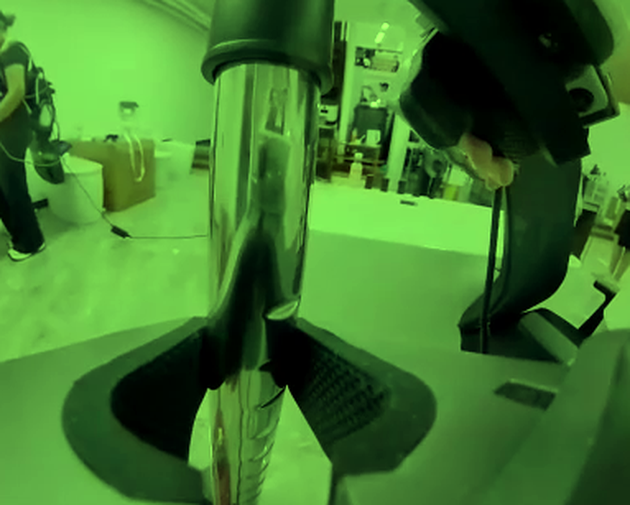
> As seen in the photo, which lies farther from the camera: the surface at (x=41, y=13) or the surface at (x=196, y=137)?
It's the surface at (x=196, y=137).
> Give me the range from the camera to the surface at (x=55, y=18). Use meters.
The depth is 0.77 m.
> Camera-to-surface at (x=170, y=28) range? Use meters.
Roughly 2.25 m from the viewpoint.
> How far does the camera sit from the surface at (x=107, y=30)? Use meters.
1.36 m or so.
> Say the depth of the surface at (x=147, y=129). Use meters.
It's roughly 2.56 m from the lens.
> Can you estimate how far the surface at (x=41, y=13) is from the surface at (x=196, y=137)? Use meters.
roughly 3.25 m
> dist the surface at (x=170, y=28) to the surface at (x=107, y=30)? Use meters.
Looks like 1.27 m.
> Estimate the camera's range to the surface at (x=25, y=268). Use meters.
Its depth is about 0.88 m.
